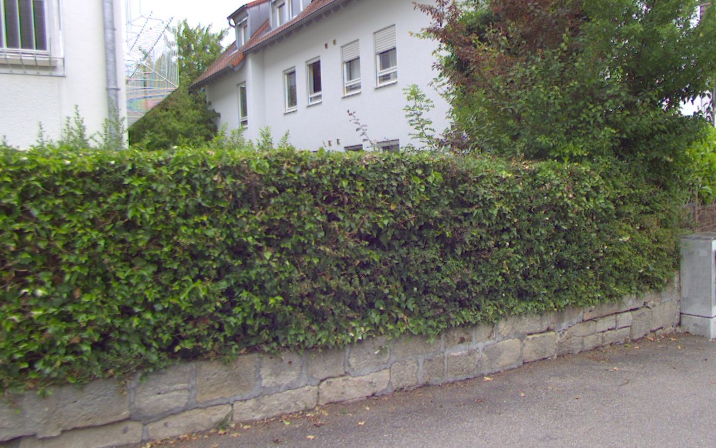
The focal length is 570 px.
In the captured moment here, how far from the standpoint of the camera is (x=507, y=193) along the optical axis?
4.62 metres

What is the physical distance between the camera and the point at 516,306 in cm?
478

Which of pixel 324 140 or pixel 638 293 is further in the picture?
pixel 324 140

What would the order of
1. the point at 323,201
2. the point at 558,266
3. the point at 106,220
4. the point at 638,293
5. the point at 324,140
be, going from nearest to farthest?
1. the point at 106,220
2. the point at 323,201
3. the point at 558,266
4. the point at 638,293
5. the point at 324,140

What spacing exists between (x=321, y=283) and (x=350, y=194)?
0.59 metres

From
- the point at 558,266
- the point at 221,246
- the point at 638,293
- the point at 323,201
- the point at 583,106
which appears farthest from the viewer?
the point at 638,293

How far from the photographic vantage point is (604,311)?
5520 millimetres

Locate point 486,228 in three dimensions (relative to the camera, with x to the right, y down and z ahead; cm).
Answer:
(102, 4, 454)

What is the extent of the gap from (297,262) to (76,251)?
125 centimetres

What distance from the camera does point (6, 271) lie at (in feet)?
9.29

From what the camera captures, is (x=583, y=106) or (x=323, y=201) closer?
(x=323, y=201)

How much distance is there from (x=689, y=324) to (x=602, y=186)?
7.22 feet

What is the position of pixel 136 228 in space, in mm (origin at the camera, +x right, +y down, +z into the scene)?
(-1203, 25, 3076)

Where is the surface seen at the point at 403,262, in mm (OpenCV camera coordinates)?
(327, 268, 4109)

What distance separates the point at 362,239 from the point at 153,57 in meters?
4.87

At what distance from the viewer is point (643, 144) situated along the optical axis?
19.6 feet

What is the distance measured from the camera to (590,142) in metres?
5.46

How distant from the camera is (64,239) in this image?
113 inches

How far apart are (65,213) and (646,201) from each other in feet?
18.1

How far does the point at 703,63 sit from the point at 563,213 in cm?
229

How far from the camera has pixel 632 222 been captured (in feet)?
18.8

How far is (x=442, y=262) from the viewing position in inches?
169

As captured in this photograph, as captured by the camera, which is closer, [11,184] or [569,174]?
[11,184]
